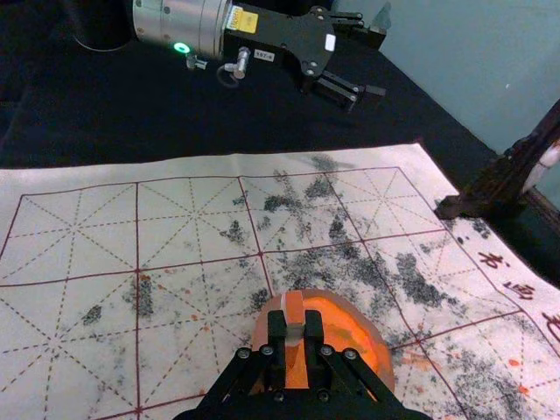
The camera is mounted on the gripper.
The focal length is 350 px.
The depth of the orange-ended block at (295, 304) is 15.1 cm.
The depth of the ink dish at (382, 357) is 22.8 cm.
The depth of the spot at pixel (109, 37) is 30.6 cm.
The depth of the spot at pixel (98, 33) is 30.1 cm.
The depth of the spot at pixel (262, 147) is 40.2 cm.
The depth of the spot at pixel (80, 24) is 29.5 cm.
